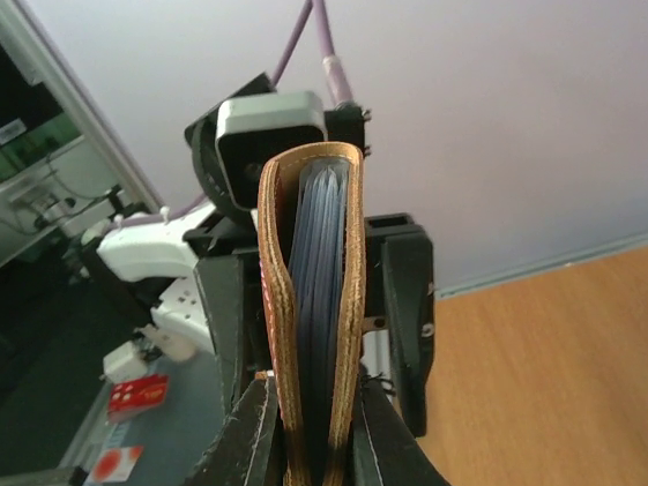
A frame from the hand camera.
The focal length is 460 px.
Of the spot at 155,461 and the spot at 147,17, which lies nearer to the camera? the spot at 147,17
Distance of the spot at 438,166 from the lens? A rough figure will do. 0.67 m
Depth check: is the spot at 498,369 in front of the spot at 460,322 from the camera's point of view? yes
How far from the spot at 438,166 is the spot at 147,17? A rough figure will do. 0.45 m
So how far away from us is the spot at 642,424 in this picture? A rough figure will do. 0.46 m
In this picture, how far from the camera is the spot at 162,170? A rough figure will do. 0.71 m
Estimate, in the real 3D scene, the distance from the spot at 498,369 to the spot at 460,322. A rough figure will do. 0.10 m
